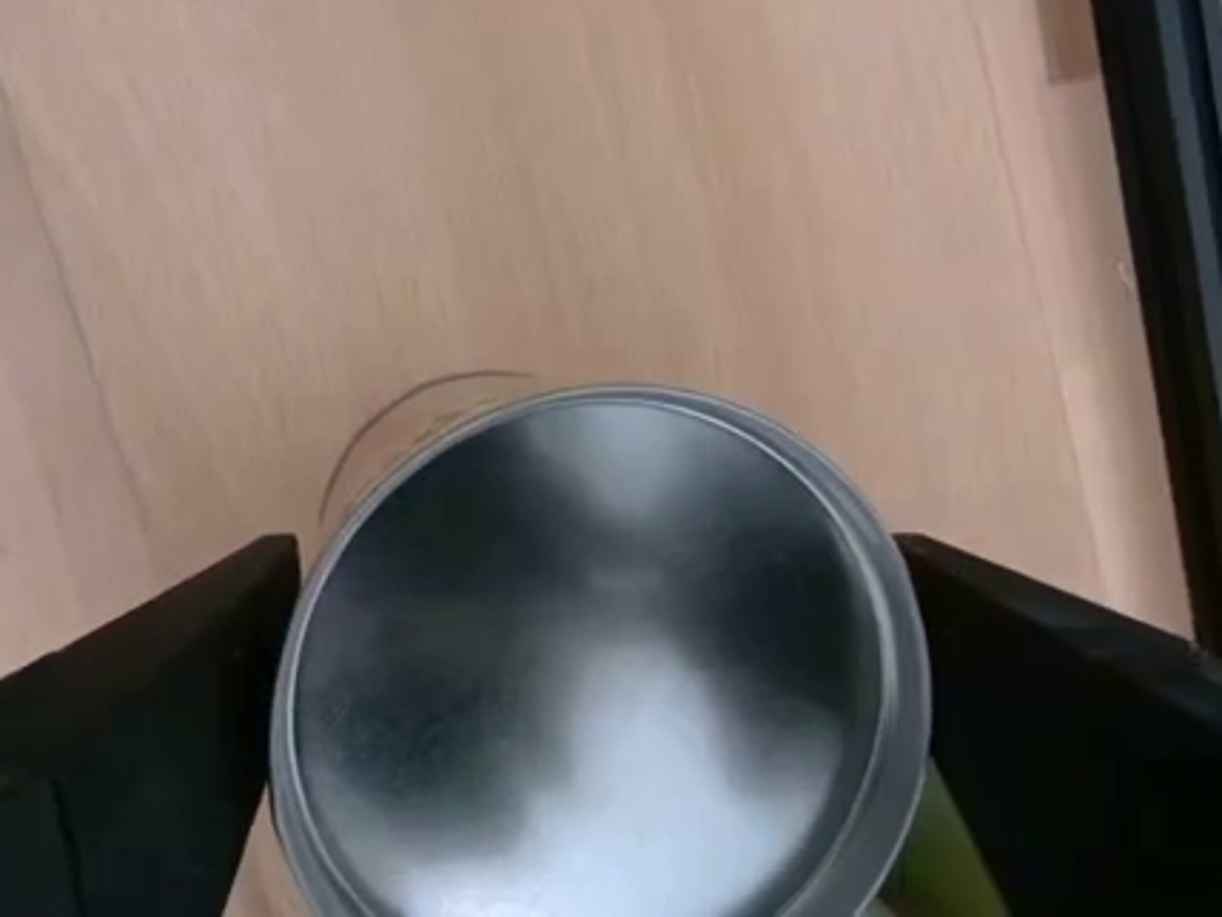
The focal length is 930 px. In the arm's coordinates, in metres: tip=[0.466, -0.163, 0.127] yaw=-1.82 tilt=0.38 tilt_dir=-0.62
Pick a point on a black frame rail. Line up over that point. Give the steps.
Black frame rail: pixel (1209, 263)
Going straight down, the gripper lands at: (606, 568)
Offset right in the picture ≈ 0.190 m
Offset up in the picture ≈ 0.057 m
Picture right, in the arm's axes = (cos(yaw), sin(yaw)) = (cos(-1.82), sin(-1.82)) = (-0.247, -0.969)
Picture up, in the arm's axes = (-sin(yaw), cos(yaw)) = (0.969, -0.247)
Move = offset right × picture right + offset up × picture up = 0.190 × (-0.247, -0.969) + 0.057 × (0.969, -0.247) = (0.008, -0.198) m
Goal = tip + move = (0.466, -0.163) + (0.008, -0.198) = (0.474, -0.361) m
Length of the move = √(0.008² + (-0.198)²) = 0.198 m
Lined up to begin with (within 0.02 m)? 0.198 ≥ 0.02, so no
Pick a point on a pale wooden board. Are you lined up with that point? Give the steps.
Pale wooden board: pixel (465, 149)
Going straight down, the gripper lands at: (606, 568)
Offset right in the picture ≈ -0.010 m
Offset up in the picture ≈ 0.071 m
Picture right, in the arm's axes = (cos(yaw), sin(yaw)) = (cos(-1.82), sin(-1.82)) = (-0.247, -0.969)
Picture up, in the arm's axes = (-sin(yaw), cos(yaw)) = (0.969, -0.247)
Move = offset right × picture right + offset up × picture up = -0.010 × (-0.247, -0.969) + 0.071 × (0.969, -0.247) = (0.071, -0.008) m
Goal = tip + move = (0.466, -0.163) + (0.071, -0.008) = (0.537, -0.171) m
Length of the move = √(0.071² + (-0.008)²) = 0.071 m
Lined up (within 0.02 m)? 0.071 ≥ 0.02, so no
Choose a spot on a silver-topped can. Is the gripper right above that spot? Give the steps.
Silver-topped can: pixel (605, 659)
Going straight down, the gripper lands at: (606, 568)
Offset right in the picture ≈ -0.002 m
Offset up in the picture ≈ -0.008 m
Picture right, in the arm's axes = (cos(yaw), sin(yaw)) = (cos(-1.82), sin(-1.82)) = (-0.247, -0.969)
Picture up, in the arm's axes = (-sin(yaw), cos(yaw)) = (0.969, -0.247)
Move = offset right × picture right + offset up × picture up = -0.002 × (-0.247, -0.969) + (-0.008) × (0.969, -0.247) = (-0.007, 0.004) m
Goal = tip + move = (0.466, -0.163) + (-0.007, 0.004) = (0.459, -0.159) m
Length of the move = √((-0.007)² + 0.004²) = 0.008 m
Lined up (within 0.02 m)? 0.008 < 0.02, so yes
